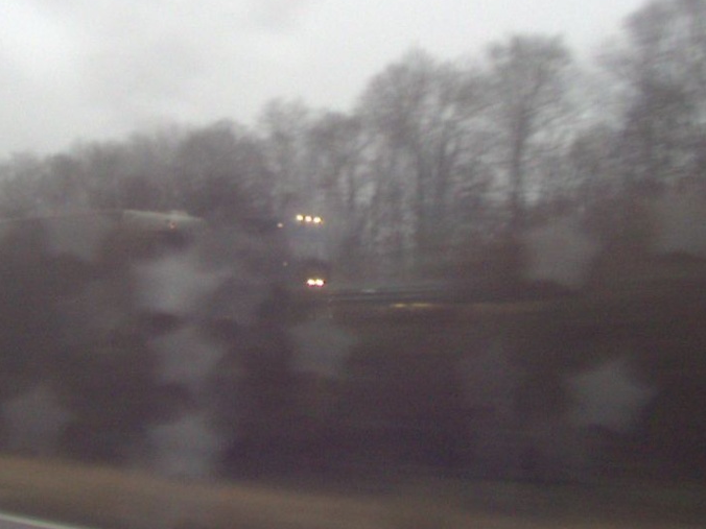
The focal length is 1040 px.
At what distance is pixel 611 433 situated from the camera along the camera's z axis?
34.8 ft

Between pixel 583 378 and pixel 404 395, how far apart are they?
2115 millimetres

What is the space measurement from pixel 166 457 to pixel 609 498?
628 cm

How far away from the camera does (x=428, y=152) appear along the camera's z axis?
22.7 meters

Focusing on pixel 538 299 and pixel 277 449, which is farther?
pixel 277 449

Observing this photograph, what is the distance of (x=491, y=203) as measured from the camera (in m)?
12.6

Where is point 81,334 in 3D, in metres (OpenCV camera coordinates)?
(-4.35, 1.08, 16.34)

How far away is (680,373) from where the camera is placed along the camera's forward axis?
10.6 m

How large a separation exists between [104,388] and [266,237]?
12.3ft

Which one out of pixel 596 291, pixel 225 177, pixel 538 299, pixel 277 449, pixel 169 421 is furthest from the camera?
pixel 225 177

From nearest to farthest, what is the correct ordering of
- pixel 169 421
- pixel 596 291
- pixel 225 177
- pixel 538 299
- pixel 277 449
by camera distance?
pixel 596 291 < pixel 538 299 < pixel 277 449 < pixel 169 421 < pixel 225 177

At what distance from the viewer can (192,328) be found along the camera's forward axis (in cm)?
1608

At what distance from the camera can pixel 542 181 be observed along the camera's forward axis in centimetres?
1197

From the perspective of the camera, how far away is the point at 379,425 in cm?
1206

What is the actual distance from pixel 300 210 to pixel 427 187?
7358 millimetres

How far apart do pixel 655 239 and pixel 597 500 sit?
10.8ft

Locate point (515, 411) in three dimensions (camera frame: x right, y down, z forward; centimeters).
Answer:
(179, 161, 1186)

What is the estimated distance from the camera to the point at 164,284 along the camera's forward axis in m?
14.5

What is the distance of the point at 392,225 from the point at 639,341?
3.40m

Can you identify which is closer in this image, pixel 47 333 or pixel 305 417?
pixel 305 417

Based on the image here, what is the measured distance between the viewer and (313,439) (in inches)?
509

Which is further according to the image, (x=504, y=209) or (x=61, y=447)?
(x=61, y=447)

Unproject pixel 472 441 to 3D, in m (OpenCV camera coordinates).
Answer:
(1.36, 2.01, 12.17)
